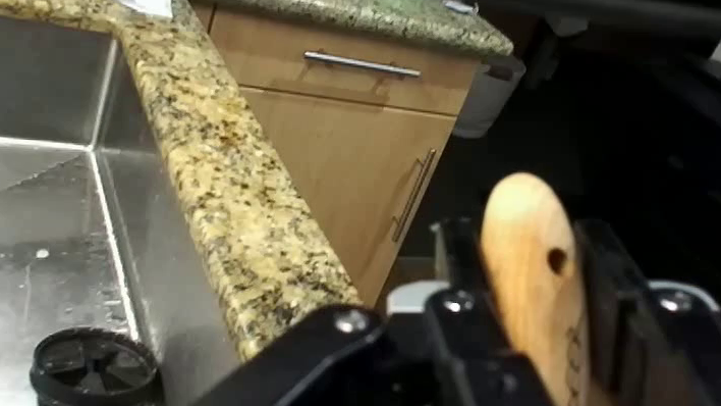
- the black strainer @ (95, 370) depth value: 54.5 cm
- depth to the spot at (248, 315): 44.3 cm
- distance between the black strainer @ (95, 370) and the spot at (537, 196): 46.8 cm
- distance from camera to the spot at (431, 268): 218.3 cm
